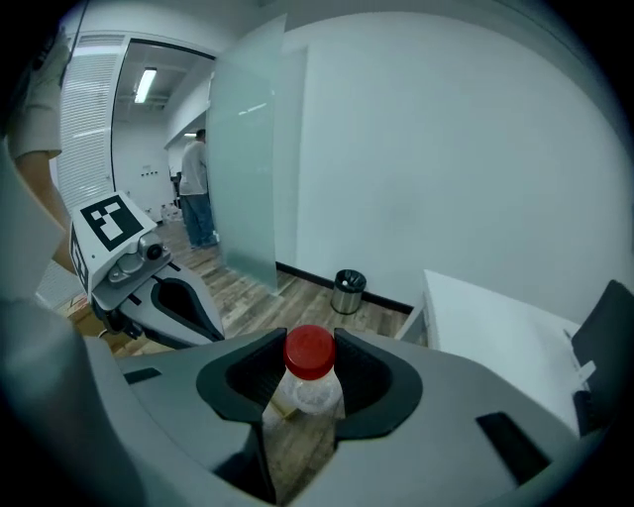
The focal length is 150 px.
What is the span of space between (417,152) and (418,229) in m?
0.506

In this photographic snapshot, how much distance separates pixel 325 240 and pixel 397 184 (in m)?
0.695

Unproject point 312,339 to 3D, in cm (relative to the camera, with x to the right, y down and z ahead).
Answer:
(-0.2, 6.1, 9.9)

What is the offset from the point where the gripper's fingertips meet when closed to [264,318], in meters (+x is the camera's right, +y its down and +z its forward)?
(-0.389, 0.443, 0.972)

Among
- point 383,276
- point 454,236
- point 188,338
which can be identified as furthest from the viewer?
point 383,276

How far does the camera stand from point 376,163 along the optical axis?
85.9 centimetres

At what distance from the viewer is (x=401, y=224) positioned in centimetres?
94.4

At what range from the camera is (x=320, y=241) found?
1.287m

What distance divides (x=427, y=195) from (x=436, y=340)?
942 millimetres

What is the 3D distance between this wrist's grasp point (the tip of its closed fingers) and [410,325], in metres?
0.451

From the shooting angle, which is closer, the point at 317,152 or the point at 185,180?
the point at 317,152

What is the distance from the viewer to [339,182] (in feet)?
3.347

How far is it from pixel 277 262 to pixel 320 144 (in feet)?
4.006

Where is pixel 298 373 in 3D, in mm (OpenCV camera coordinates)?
(-11, 82, 87)

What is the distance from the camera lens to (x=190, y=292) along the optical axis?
0.144 metres

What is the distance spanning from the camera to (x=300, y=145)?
101.5 centimetres

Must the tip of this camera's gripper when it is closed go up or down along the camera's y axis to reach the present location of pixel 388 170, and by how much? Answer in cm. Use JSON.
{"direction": "up", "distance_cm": 59.9}

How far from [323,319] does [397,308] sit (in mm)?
676

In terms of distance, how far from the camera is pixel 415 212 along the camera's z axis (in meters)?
0.873

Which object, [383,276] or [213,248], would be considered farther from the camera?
[213,248]

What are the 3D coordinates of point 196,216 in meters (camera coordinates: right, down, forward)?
(-1.754, -0.567, 1.847)

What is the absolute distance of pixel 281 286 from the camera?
1.423m

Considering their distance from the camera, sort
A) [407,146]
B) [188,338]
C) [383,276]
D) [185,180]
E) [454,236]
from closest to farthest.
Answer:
[188,338]
[407,146]
[454,236]
[383,276]
[185,180]

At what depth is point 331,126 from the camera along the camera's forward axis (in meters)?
0.867

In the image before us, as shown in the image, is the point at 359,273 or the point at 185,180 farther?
the point at 185,180

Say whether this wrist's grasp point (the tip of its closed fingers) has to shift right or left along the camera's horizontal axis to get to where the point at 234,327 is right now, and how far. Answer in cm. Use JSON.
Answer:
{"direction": "left", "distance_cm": 59.0}

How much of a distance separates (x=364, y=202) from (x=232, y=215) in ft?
3.668
